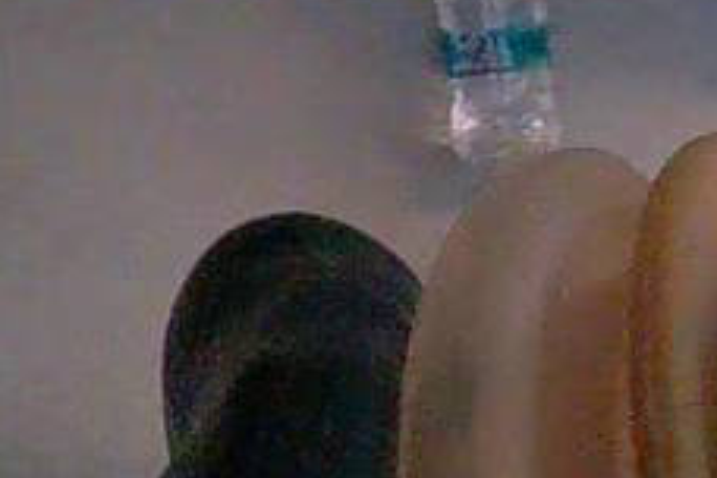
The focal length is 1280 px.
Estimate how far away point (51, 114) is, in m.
0.643
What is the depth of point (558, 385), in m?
0.079
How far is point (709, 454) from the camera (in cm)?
7.2
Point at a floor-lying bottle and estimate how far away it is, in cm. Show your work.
Pixel: (498, 45)
Edge pixels: (435, 55), (551, 42)
Apparent size = √((551 - 435)² + (55 - 42)²) = 117 px
Real size ≈ 5.8 cm
Depth = focal length · real size / apparent size = 1280 · 5.8 / 117 = 63.5 cm
